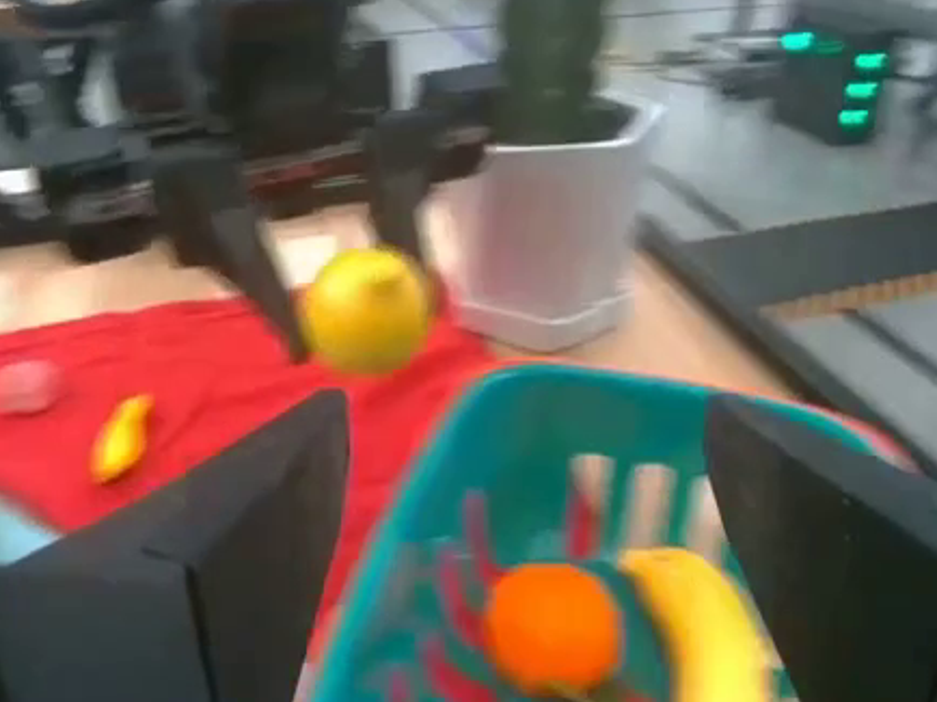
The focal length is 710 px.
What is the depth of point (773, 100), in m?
3.381
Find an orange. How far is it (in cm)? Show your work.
Location: (553, 627)
Edge pixels: (484, 628), (620, 628)
Size in pixels = 620 - 484 = 136 px
Real size ~ 5.3 cm
Distance = focal length * real size / size in pixels = 710 * 5.3 / 136 = 27.7 cm
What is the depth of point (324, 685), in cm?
18.0
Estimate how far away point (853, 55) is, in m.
2.931
